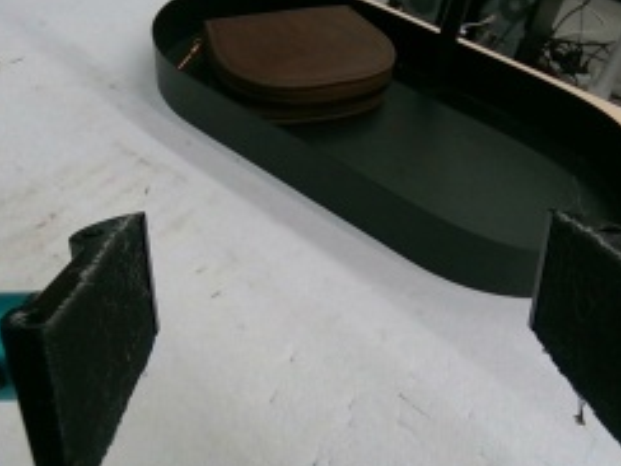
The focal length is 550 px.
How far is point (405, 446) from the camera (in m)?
0.19
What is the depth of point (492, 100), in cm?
33.8
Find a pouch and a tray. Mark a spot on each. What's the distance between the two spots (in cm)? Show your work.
Pouch: pixel (293, 52), depth ≈ 31.5 cm
Tray: pixel (474, 245), depth ≈ 22.9 cm
Difference in the image plane ≈ 13.8 cm
Depth difference = 31.5 - 22.9 = 8.6 cm
Straight-line distance = √(difference in the image plane² + depth difference²) = √(13.8² + 8.6²) = 16.3 cm
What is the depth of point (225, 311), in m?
0.22
